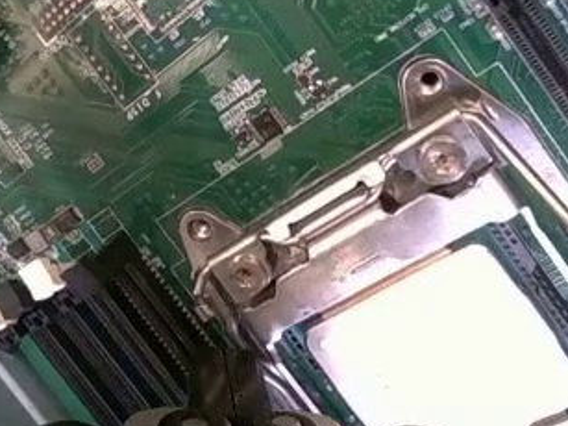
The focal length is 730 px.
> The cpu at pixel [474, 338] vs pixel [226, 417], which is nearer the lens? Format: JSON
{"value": "pixel [226, 417]"}
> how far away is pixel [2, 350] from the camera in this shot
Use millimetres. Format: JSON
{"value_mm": 177}
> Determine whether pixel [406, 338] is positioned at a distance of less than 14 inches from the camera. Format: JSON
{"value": true}
